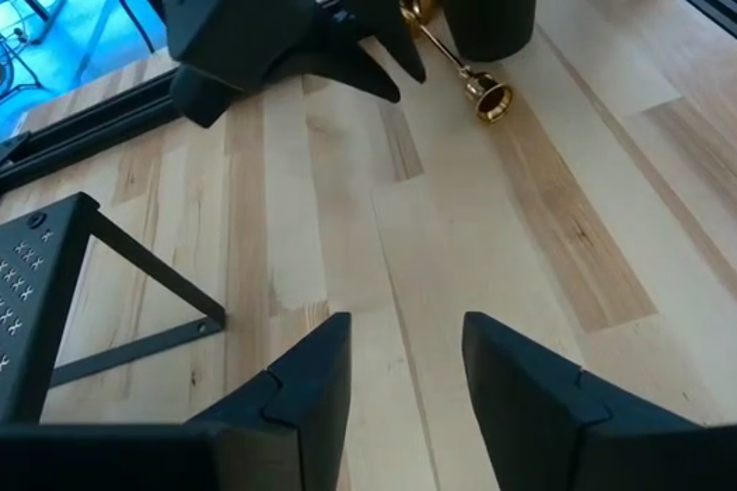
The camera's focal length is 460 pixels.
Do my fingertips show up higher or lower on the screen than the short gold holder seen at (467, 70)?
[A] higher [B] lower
B
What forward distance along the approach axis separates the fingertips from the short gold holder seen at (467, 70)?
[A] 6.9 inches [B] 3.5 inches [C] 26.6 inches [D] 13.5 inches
D
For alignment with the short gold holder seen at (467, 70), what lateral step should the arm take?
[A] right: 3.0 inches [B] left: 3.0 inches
A
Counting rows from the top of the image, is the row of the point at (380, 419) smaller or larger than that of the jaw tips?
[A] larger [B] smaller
A
